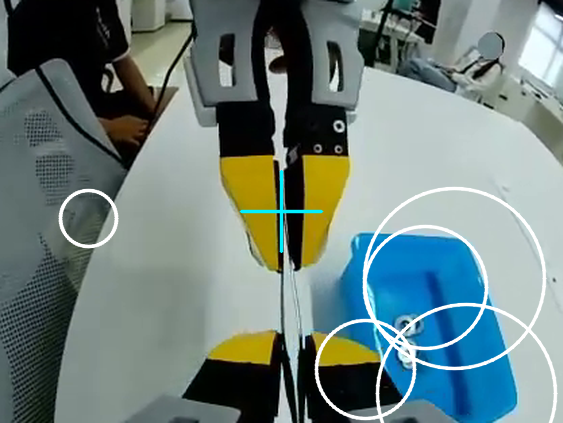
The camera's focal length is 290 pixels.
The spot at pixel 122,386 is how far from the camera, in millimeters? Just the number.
153
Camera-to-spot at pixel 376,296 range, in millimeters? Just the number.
237
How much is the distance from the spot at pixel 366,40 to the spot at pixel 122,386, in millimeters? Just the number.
2518
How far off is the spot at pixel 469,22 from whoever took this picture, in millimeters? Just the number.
2851
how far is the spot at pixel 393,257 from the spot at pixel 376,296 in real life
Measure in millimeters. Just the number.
38
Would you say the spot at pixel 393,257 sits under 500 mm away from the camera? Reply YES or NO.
YES
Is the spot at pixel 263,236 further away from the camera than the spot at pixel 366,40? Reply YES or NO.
NO
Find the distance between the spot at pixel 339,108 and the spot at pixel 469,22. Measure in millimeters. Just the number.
4751
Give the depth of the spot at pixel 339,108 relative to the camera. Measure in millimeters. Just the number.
114
